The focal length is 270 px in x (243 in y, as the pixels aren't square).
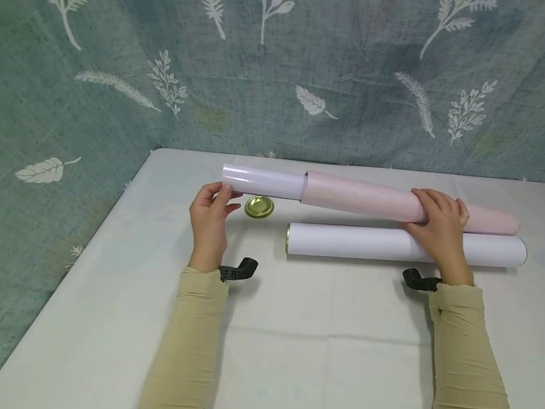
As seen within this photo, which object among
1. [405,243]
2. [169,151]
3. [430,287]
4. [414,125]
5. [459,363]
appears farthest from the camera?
[169,151]

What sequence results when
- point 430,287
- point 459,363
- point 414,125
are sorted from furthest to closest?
point 414,125
point 430,287
point 459,363

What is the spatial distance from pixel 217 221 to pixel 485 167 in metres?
0.620

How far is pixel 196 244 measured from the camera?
445 mm

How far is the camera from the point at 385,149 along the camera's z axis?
24.42 inches

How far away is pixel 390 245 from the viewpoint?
1.540 ft

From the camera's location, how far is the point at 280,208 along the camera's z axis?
59.8 cm

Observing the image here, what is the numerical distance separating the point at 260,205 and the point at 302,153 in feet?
0.595

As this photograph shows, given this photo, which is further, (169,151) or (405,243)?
(169,151)

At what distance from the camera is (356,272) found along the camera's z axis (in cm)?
49.7

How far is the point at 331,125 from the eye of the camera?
0.594 meters

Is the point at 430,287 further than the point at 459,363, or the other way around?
the point at 430,287

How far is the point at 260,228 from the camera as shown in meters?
0.578

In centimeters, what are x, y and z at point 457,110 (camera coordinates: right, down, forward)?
(38.3, -21.8, 52.0)

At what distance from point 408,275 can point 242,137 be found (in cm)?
49.6

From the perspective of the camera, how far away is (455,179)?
0.620 m

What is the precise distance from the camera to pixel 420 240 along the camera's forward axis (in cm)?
43.7

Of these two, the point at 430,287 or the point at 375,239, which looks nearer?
the point at 430,287

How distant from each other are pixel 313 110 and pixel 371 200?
26.6 centimetres

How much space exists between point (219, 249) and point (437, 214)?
36.4 centimetres

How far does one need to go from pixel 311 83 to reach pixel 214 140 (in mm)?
286

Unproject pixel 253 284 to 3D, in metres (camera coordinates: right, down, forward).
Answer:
(-0.032, 0.160, 0.506)

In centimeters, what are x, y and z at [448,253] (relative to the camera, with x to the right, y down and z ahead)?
(27.9, 8.6, 40.0)
